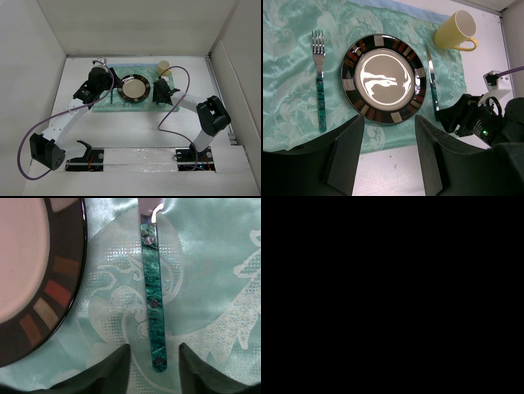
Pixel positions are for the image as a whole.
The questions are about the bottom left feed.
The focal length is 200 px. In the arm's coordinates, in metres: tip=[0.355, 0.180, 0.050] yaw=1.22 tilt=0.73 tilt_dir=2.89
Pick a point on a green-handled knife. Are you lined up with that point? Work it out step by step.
Green-handled knife: pixel (151, 295)
Where the gripper would land if lowered vertically: (156, 344)
Offset right in the image ≈ -0.002 m
Offset up in the image ≈ 0.039 m
Image right, in the arm's axes = (cos(yaw), sin(yaw)) = (cos(1.22), sin(1.22)) = (0.344, 0.939)
Image up, in the arm's axes = (-sin(yaw), cos(yaw)) = (-0.939, 0.344)
Move = offset right × image right + offset up × image up = -0.002 × (0.344, 0.939) + 0.039 × (-0.939, 0.344) = (-0.037, 0.012) m
Goal = tip + move = (0.355, 0.180) + (-0.037, 0.012) = (0.318, 0.192) m
Length of the move = √((-0.037)² + 0.012²) = 0.039 m
Lined up (within 0.02 m)? 0.039 ≥ 0.02, so no
